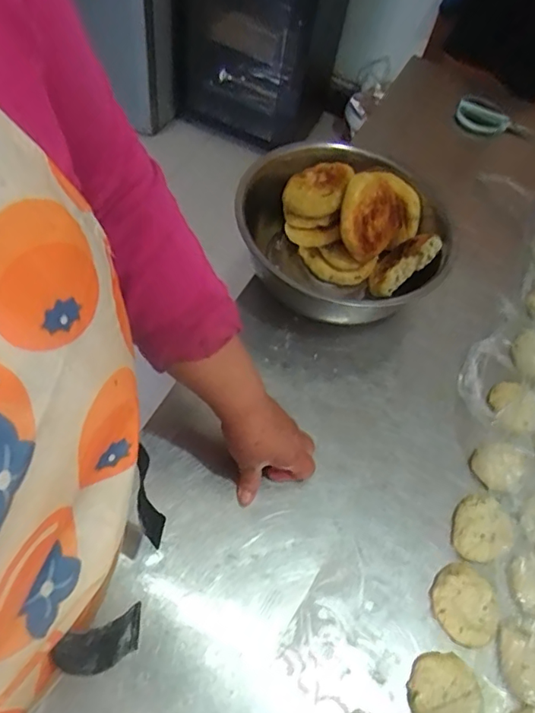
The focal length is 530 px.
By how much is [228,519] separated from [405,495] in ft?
0.661

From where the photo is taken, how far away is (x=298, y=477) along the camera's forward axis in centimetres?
57.4

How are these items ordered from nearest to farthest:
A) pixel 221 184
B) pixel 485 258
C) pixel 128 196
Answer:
1. pixel 128 196
2. pixel 485 258
3. pixel 221 184

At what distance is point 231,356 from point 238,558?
0.221m

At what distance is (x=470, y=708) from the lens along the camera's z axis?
1.560ft

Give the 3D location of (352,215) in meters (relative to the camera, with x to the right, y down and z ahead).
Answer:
(0.110, -0.183, 0.684)

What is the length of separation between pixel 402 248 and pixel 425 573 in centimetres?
42.7

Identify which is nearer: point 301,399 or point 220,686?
point 220,686

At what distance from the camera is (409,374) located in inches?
27.44

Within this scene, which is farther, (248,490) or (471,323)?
(471,323)

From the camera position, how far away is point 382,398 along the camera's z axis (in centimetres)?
66.6

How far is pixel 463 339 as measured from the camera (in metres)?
0.746

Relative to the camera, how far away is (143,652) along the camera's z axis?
0.487m

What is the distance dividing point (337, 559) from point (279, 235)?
1.512ft

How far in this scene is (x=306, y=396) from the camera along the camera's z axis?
25.66 inches

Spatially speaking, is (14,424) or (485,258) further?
(485,258)

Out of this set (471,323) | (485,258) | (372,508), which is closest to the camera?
(372,508)

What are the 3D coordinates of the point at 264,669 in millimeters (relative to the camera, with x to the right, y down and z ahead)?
(-3, 291, 491)

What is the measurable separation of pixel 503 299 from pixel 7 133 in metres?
0.755

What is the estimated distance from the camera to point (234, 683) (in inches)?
19.04

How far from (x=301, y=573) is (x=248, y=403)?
0.640ft

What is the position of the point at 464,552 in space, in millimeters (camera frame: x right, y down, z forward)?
(211, 210, 564)

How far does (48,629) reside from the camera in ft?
0.852
